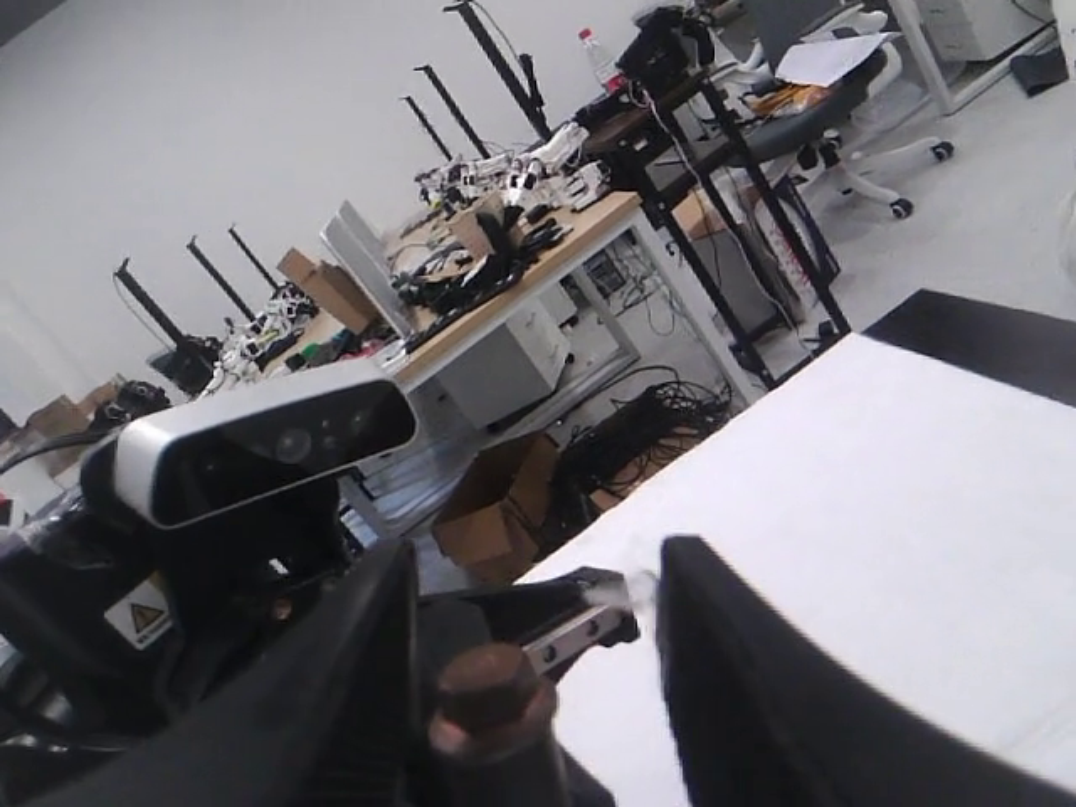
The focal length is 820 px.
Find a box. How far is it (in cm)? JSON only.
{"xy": [488, 525], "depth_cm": 211.1}
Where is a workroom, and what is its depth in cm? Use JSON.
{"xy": [535, 404], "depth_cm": 331.8}
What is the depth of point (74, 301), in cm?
483.8
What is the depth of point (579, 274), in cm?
312.8
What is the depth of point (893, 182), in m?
2.996
